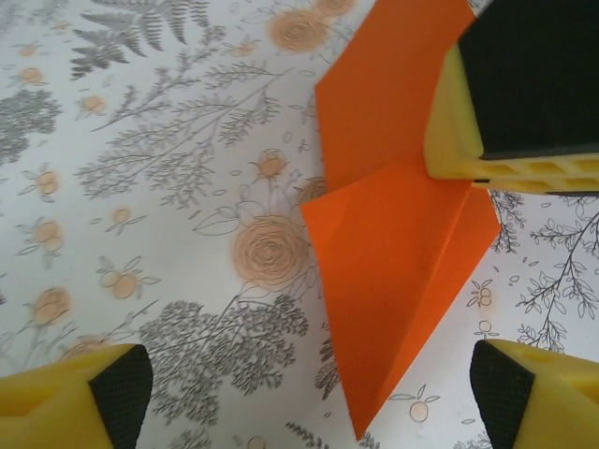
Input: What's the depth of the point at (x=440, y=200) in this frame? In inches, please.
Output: Roughly 4.8in.
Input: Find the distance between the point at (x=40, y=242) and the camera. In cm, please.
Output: Its depth is about 20.2cm.
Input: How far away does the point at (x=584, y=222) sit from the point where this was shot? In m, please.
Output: Around 0.197m.
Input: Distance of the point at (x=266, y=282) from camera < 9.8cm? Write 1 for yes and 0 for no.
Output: 0
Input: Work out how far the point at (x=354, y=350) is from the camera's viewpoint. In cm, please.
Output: 13.6cm or so.
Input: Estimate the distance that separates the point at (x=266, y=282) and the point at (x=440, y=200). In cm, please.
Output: I'd say 10.0cm.
